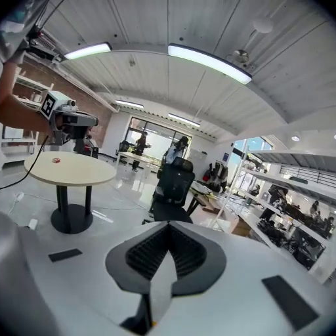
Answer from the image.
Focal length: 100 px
Q: Give me the range from the camera to the surface at column 113, row 198. Give it in cm. Round it.
A: From the lens, the surface at column 113, row 198 is about 191 cm away.
Q: Can you tell how far the table seen at column 77, row 173 is from the camera? Give it in cm. Round it.
A: The distance between the lens and the table seen at column 77, row 173 is 73 cm.
Q: Less than 1300 cm from the camera: is that where the surface at column 193, row 156 is?
A: yes
